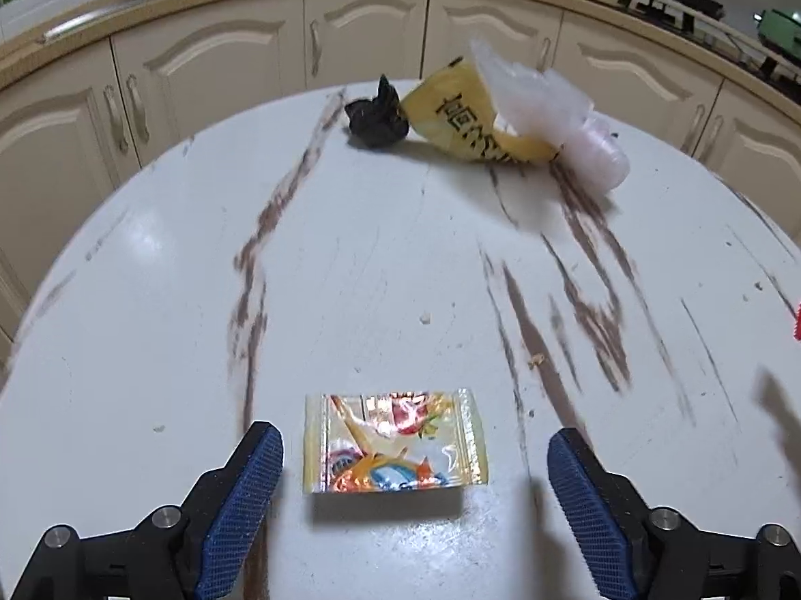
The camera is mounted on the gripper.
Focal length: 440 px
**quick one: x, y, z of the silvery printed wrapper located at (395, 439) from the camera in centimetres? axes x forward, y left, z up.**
12.8, 0.5, -3.3

